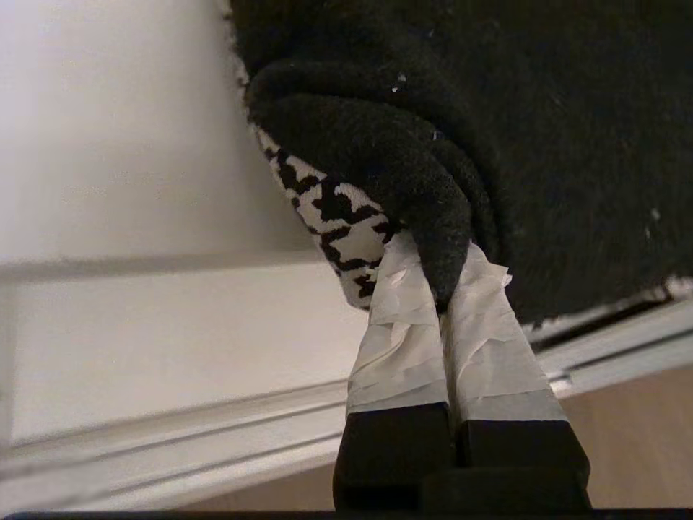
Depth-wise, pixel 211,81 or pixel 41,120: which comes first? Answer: Pixel 41,120.
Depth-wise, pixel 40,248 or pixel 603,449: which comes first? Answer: Pixel 40,248.
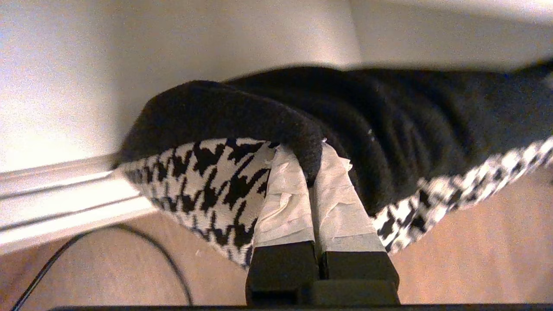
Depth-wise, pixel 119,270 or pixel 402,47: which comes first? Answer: Pixel 119,270.
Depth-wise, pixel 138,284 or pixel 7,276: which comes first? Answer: Pixel 7,276.
